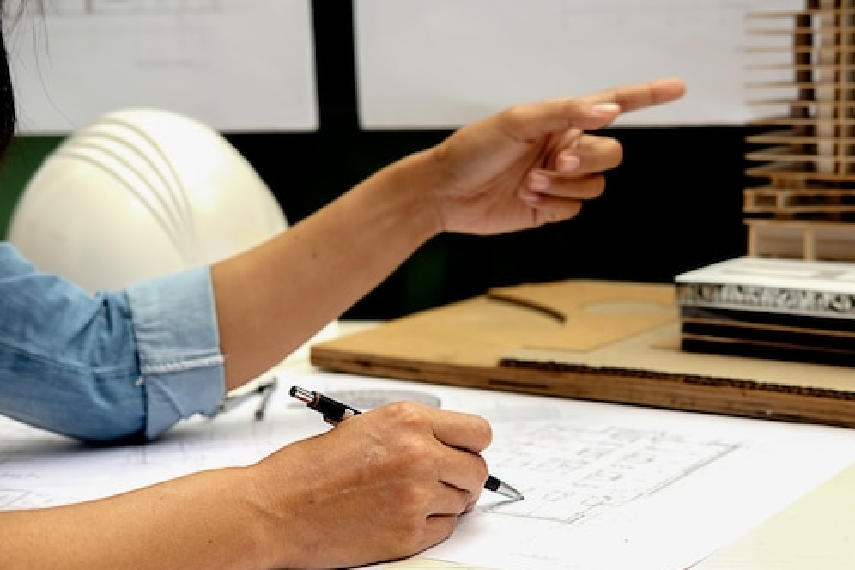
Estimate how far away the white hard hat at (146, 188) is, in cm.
167.6
